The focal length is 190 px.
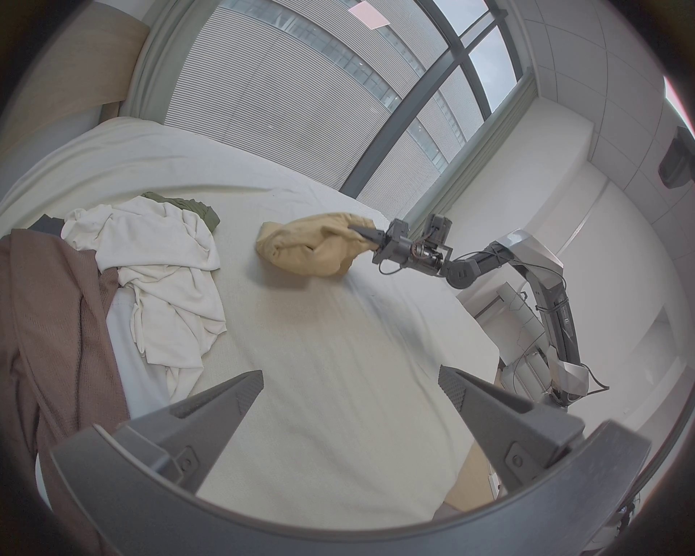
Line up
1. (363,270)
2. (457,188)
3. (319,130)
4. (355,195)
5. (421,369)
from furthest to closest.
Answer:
(457,188), (355,195), (319,130), (363,270), (421,369)

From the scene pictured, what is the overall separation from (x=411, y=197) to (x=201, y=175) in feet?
5.831

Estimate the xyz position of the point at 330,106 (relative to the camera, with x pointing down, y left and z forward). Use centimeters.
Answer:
(-109.8, 10.6, 93.1)

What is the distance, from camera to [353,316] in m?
0.389

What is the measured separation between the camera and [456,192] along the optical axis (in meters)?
1.688

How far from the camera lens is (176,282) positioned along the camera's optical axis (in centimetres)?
17.5

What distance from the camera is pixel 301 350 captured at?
264mm

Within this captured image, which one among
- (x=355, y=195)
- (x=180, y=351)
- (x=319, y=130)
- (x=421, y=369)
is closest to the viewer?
(x=180, y=351)

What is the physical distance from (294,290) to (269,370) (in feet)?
0.526

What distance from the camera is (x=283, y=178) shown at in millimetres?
791

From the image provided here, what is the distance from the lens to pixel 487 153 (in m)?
1.420

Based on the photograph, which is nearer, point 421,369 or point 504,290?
point 421,369

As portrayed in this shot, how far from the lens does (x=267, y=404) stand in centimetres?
18.1

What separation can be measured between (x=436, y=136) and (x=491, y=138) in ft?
2.280

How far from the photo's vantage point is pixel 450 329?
2.095 ft

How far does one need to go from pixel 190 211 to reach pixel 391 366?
0.467 meters

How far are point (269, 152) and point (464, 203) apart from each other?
1909 millimetres

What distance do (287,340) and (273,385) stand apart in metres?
0.072

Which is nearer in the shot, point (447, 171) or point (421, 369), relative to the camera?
point (421, 369)

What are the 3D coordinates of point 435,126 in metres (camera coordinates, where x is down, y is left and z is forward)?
(-1.280, -0.746, 1.219)

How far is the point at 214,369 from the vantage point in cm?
17.4

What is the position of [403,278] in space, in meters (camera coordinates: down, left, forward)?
(0.003, -0.222, 0.717)

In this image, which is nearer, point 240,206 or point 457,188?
point 240,206
